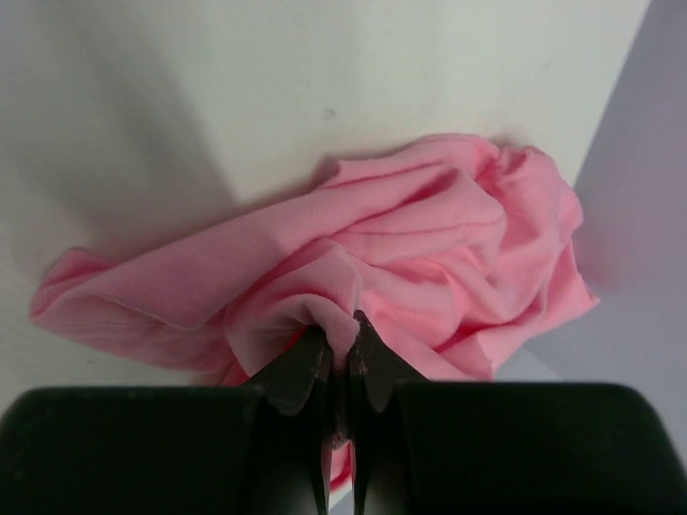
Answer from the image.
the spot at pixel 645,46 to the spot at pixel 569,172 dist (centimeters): 9
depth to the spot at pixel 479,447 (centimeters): 3
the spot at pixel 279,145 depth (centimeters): 12
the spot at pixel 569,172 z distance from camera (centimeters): 32
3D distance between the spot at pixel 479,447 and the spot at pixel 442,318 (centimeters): 16
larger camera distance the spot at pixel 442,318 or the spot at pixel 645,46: spot at pixel 645,46
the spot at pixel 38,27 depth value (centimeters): 7
